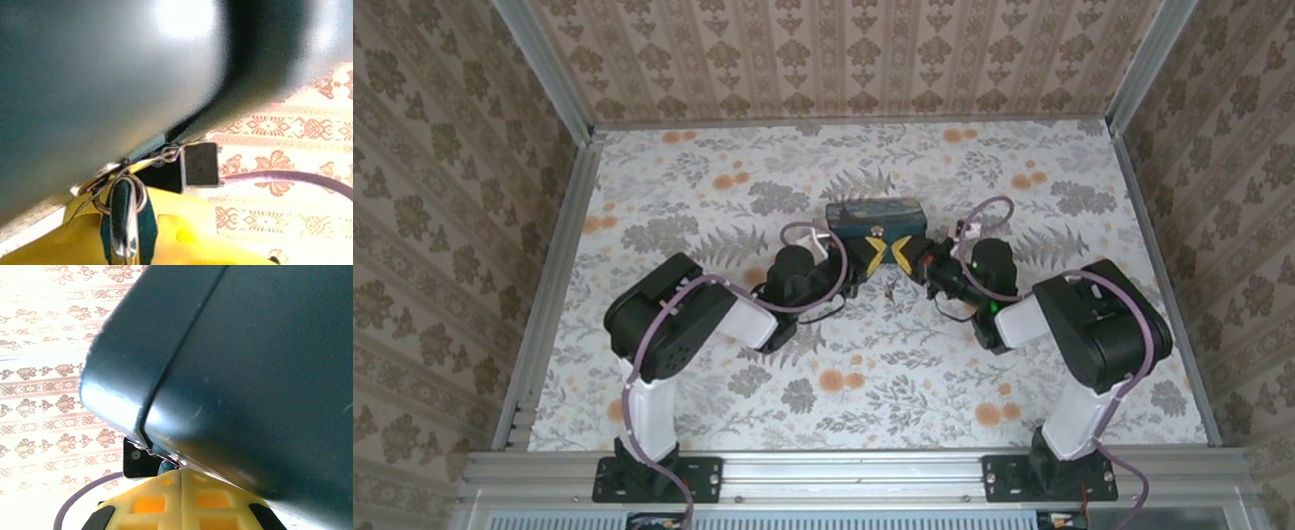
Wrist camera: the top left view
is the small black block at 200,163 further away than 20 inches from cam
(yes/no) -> no
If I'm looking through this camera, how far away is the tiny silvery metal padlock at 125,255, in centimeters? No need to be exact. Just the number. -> 7
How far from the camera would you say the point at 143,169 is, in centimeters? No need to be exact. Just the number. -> 21
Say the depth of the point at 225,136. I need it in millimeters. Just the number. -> 665
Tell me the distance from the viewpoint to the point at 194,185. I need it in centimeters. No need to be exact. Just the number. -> 22
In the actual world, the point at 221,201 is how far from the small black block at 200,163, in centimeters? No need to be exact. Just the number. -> 45
